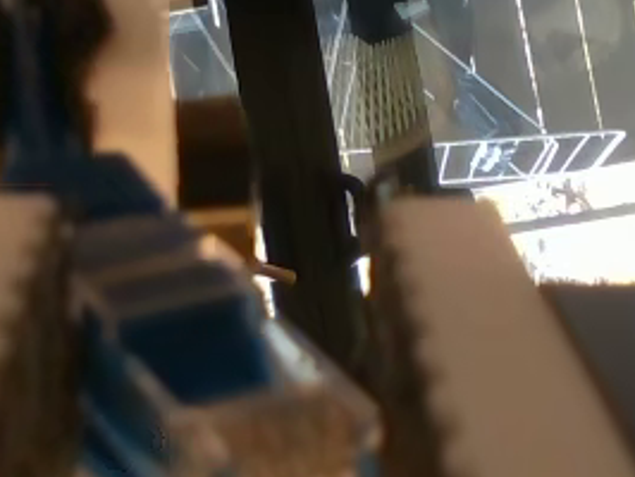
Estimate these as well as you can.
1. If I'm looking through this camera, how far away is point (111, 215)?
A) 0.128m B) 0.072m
A
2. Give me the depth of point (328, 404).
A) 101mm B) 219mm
A
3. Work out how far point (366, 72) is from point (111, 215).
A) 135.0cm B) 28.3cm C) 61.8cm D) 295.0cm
D
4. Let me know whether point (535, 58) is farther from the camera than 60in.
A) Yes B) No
A
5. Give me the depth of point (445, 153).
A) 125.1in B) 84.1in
A
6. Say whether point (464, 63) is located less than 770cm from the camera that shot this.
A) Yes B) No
A
